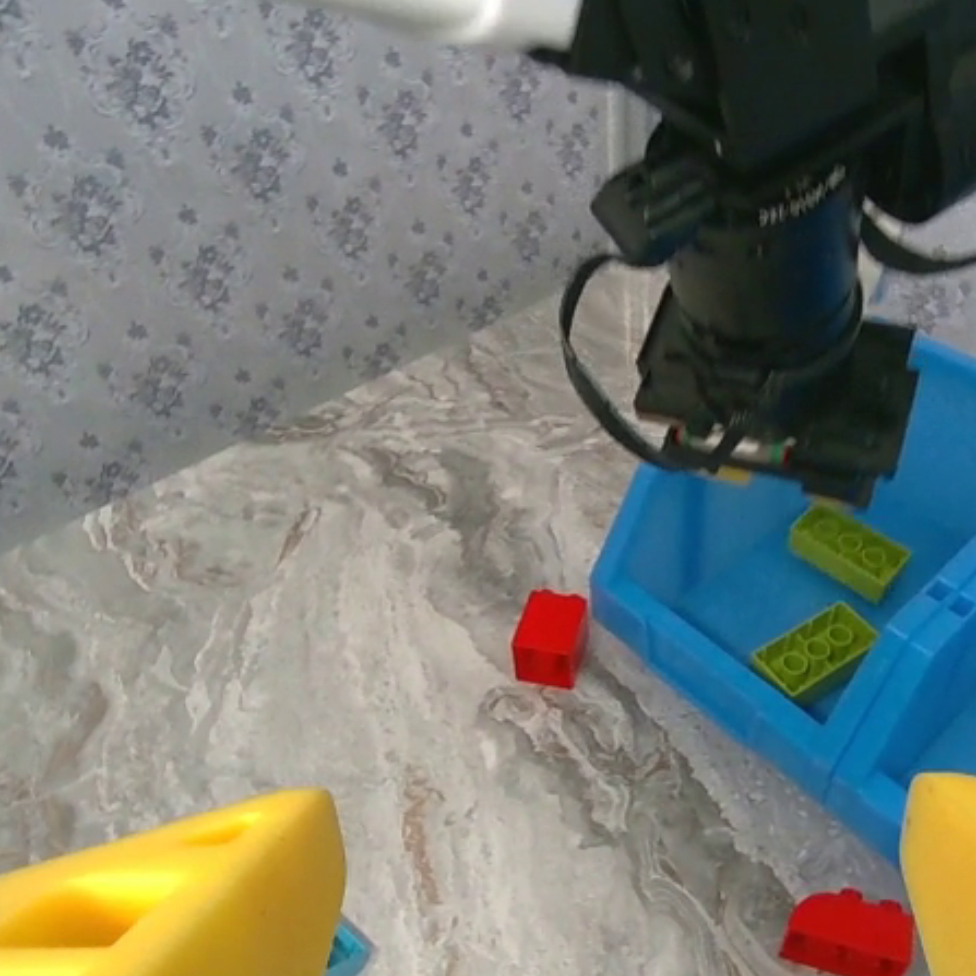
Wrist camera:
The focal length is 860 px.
If this picture were rotated 90 degrees counterclockwise, which of the lime green brick located at (830, 540) or the red lego located at (859, 939) would be further left?
[1] the red lego
[2] the lime green brick
-> 2
Reading the photo as a north-up map, which of the red lego located at (859, 939) or the lime green brick located at (830, 540) would you reach first when walking in from its southern edge?
[1] the red lego
[2] the lime green brick
-> 1
